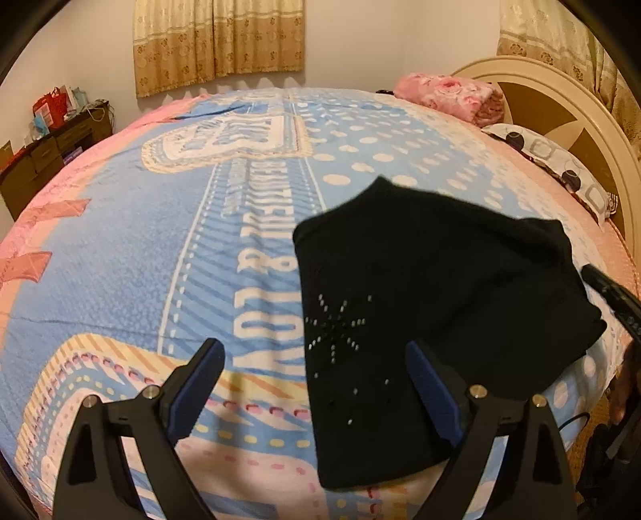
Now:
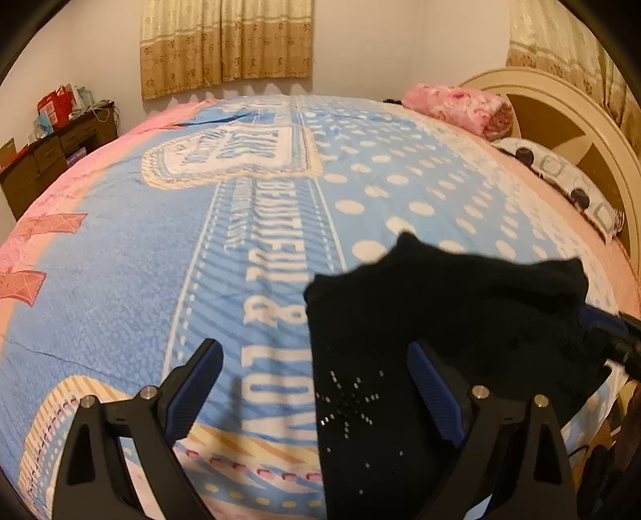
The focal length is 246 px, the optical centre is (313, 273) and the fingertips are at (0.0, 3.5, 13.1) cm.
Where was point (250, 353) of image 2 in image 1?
[242, 296]
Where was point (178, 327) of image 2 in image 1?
[177, 280]
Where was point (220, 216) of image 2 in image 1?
[217, 190]
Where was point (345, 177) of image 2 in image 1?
[333, 156]
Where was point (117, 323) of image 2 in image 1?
[121, 282]
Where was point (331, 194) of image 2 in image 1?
[319, 170]
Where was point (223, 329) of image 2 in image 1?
[219, 278]
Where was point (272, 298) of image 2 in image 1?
[263, 251]
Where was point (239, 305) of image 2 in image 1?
[233, 258]
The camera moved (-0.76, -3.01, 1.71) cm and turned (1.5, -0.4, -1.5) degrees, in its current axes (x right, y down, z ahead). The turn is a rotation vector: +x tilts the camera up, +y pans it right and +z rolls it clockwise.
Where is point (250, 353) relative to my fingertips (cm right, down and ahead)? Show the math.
Same point in image 1: (242, 296)
Lens distortion: too large to triangulate
Depth ≈ 13.6 cm
Right of the camera ≈ -3.7 cm
Down from the camera ≈ 4.7 cm
Offset = (right, down, depth) − fingertips = (-3.7, 4.7, 13.6) − (0.0, 3.5, 13.1) = (-3.7, 1.2, 0.5) cm
Would the fingertips close on that exact spot? maybe
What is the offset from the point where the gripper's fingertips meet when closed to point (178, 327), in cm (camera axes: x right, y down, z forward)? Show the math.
Same point in image 1: (177, 280)
Lens distortion: too large to triangulate
Depth ≈ 14.6 cm
Right of the camera ≈ -9.2 cm
Down from the camera ≈ 3.6 cm
Offset = (right, down, depth) − fingertips = (-9.2, 3.6, 14.6) − (0.0, 3.5, 13.1) = (-9.2, 0.1, 1.5) cm
Would the fingertips close on that exact spot? no
